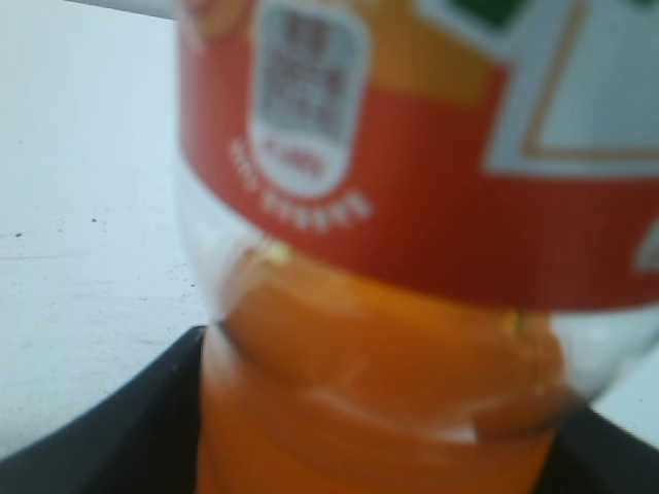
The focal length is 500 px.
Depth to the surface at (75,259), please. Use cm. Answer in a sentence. The camera is separated from the surface at (75,259) by 19.5 cm.
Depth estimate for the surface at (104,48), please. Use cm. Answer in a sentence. The distance from the camera to the surface at (104,48) is 41.0 cm.
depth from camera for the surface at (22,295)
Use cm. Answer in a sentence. In camera coordinates, the surface at (22,295) has a depth of 17.5 cm.
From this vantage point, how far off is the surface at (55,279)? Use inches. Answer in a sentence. Relative to the camera, the surface at (55,279) sits at a depth of 7.3 in.
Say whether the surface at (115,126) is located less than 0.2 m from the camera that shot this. No
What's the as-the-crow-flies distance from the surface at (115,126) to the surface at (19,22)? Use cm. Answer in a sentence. The 3D distance between the surface at (115,126) and the surface at (19,22) comes to 21.9 cm.
